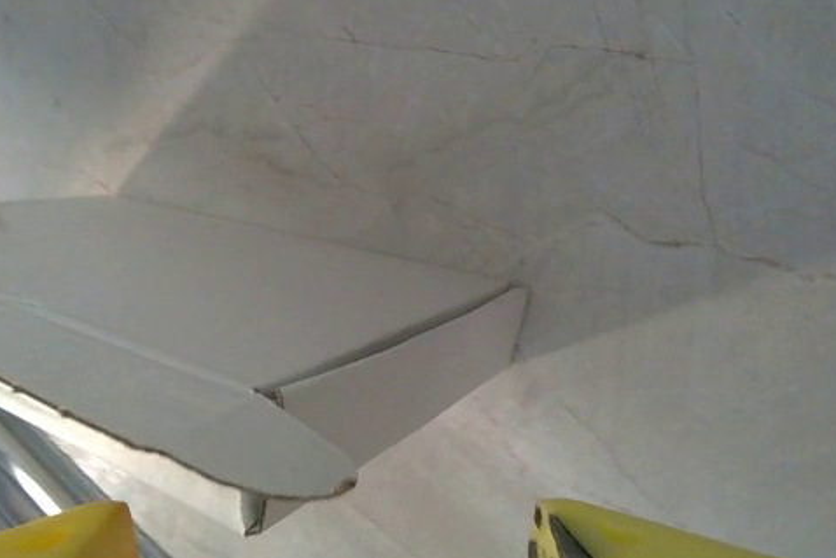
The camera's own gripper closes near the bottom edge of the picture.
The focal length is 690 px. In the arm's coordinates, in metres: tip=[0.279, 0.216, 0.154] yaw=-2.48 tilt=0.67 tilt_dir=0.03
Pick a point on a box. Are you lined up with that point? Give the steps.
Box: pixel (153, 305)
Going straight down, the gripper lands at: (577, 356)
Error right in the picture ≈ -0.072 m
Error up in the picture ≈ 0.023 m
Picture right, in the arm's axes = (cos(yaw), sin(yaw)) = (cos(-2.48), sin(-2.48)) = (-0.789, -0.614)
Picture up, in the arm's axes = (-sin(yaw), cos(yaw)) = (0.614, -0.789)
Move = error right × picture right + error up × picture up = -0.072 × (-0.789, -0.614) + 0.023 × (0.614, -0.789) = (0.071, 0.026) m
Goal = tip + move = (0.279, 0.216) + (0.071, 0.026) = (0.350, 0.242) m
Length of the move = √(0.071² + 0.026²) = 0.076 m
Lined up (within 0.02 m)? 0.076 ≥ 0.02, so no
